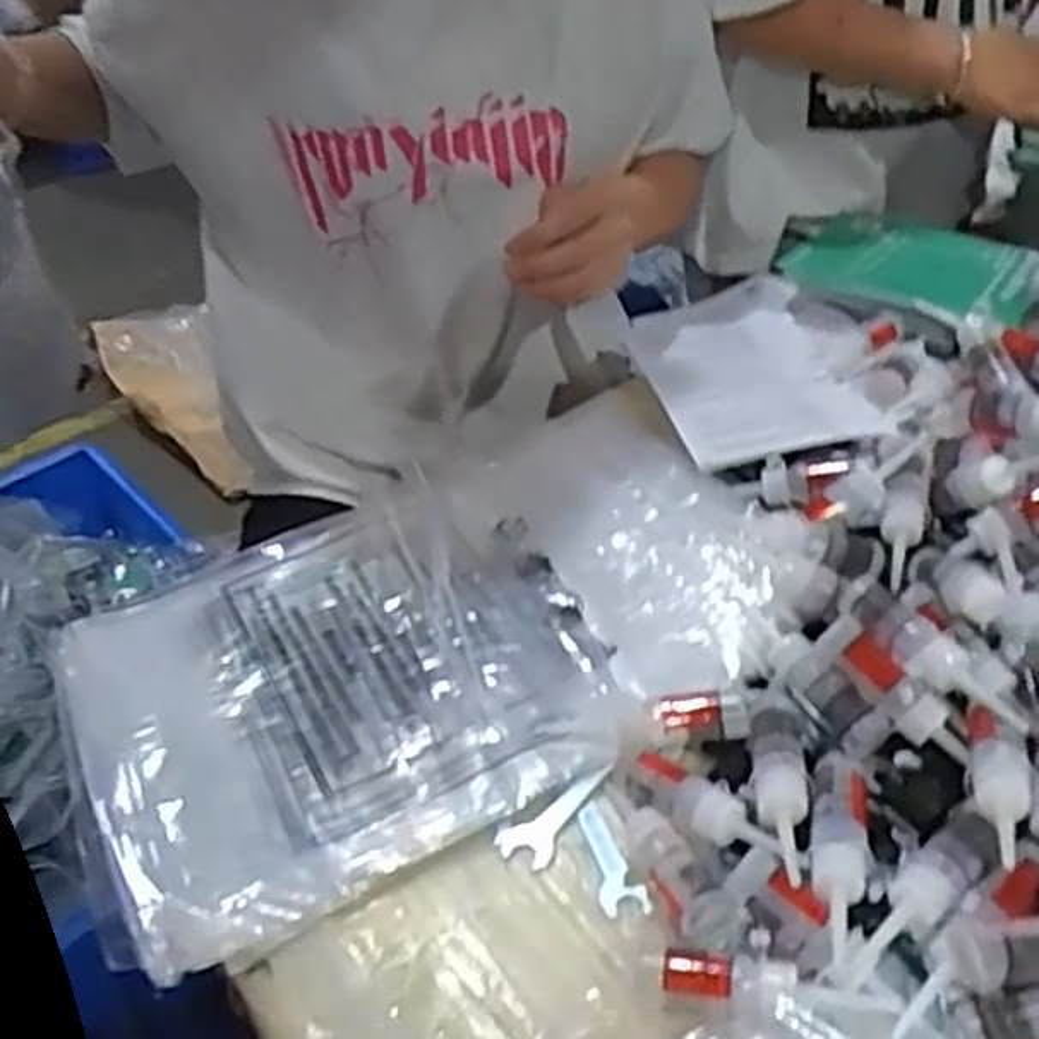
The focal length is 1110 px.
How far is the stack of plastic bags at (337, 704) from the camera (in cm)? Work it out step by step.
Endpoints: (87, 872), (604, 656)
True size ≈ 32.6 cm
Apparent size = √((604 - 87)² + (872 - 656)²) = 560 px
Distance = focal length · true size / apparent size = 1110 · 32.6 / 560 = 64.6 cm
